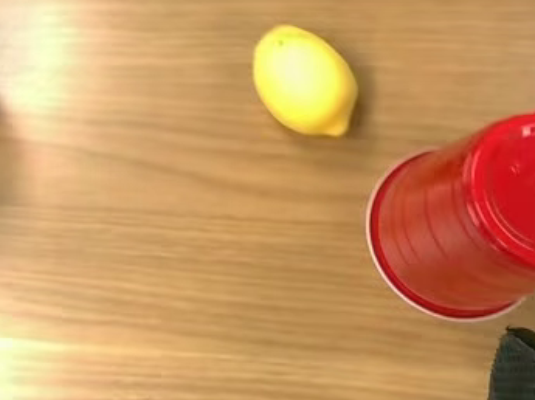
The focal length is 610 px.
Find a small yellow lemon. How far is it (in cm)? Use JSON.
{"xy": [306, 84], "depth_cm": 31.9}
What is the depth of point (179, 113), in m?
0.367
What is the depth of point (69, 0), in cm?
39.6
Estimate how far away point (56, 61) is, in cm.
38.4
